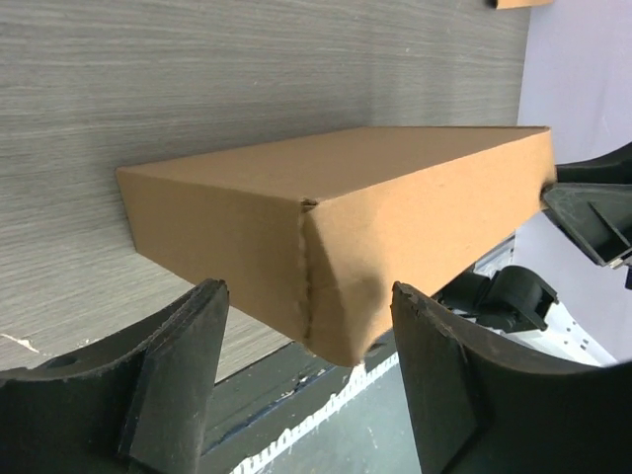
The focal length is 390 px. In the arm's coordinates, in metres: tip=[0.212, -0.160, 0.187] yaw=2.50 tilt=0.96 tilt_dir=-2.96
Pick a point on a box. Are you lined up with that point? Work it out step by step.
Box: pixel (310, 224)
Where the gripper would land, going straight down: (308, 286)
Error right in the picture ≈ -0.010 m
Error up in the picture ≈ 0.026 m
Picture right, in the arm's axes = (cos(yaw), sin(yaw)) = (cos(2.50), sin(2.50)) = (-0.801, 0.598)
Picture up, in the arm's axes = (-sin(yaw), cos(yaw)) = (-0.598, -0.801)
Move = error right × picture right + error up × picture up = -0.010 × (-0.801, 0.598) + 0.026 × (-0.598, -0.801) = (-0.008, -0.027) m
Goal = tip + move = (0.212, -0.160) + (-0.008, -0.027) = (0.204, -0.187) m
Distance to move = √((-0.008)² + (-0.027)²) = 0.028 m
Lined up (within 0.02 m)? 0.028 ≥ 0.02, so no
